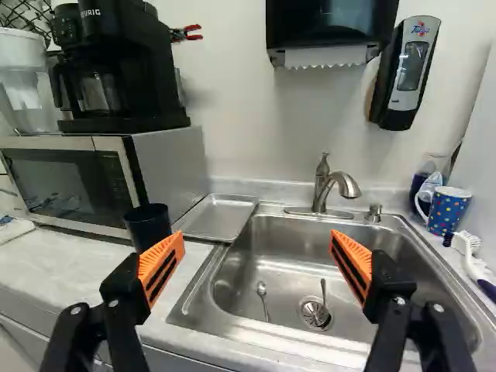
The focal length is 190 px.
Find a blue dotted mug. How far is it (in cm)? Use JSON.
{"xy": [450, 201], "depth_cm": 54.4}
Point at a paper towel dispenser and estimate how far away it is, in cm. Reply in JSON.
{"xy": [311, 32], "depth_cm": 44.0}
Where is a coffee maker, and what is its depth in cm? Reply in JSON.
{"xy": [112, 75], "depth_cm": 53.1}
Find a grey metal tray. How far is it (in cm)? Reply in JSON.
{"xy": [219, 217], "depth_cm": 72.2}
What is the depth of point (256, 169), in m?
0.836
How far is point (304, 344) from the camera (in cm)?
32.2
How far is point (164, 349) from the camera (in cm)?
34.2
